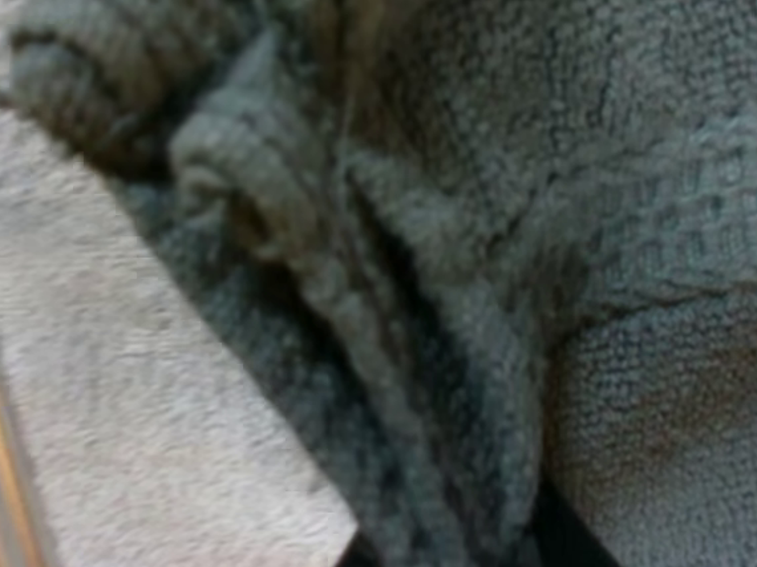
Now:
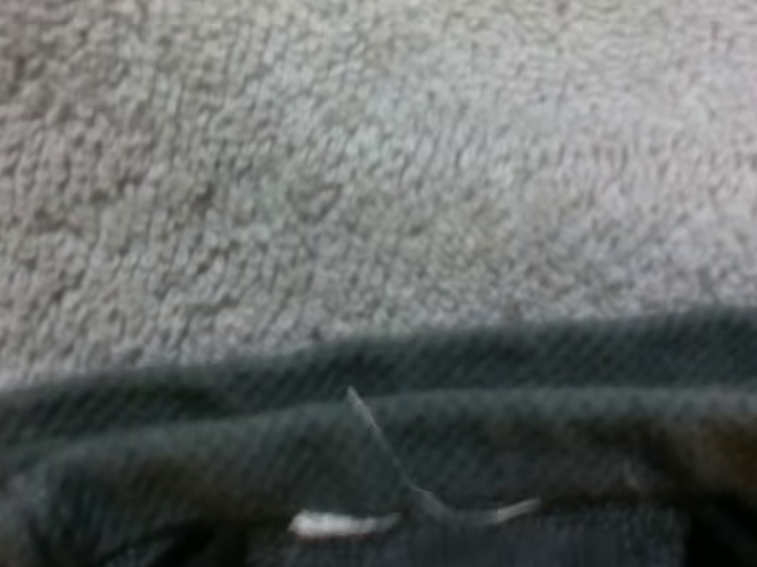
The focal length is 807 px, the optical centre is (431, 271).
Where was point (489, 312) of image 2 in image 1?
out of view
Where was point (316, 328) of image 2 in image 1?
out of view
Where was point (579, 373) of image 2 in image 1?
out of view
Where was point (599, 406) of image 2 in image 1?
out of view
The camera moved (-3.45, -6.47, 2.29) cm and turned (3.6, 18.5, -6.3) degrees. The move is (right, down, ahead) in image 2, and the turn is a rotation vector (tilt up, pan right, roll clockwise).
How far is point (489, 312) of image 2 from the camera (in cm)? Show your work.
Same point in image 1: out of view, so can't triangulate
Depth: about 11.7 cm
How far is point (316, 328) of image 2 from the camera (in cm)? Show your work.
Same point in image 1: out of view, so can't triangulate
Depth: about 11.4 cm
